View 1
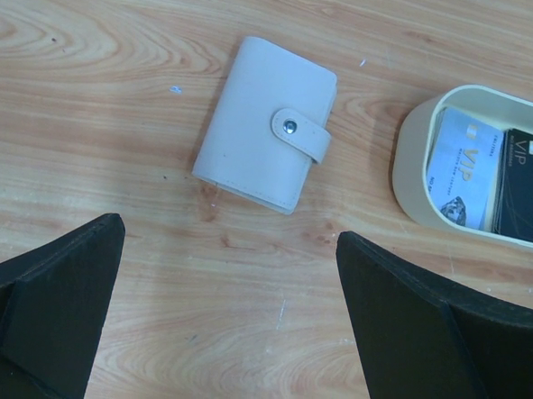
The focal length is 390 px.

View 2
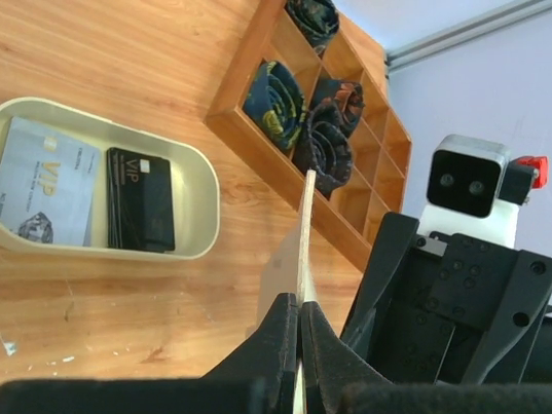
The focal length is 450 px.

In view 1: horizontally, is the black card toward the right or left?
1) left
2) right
2
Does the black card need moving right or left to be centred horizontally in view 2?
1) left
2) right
2
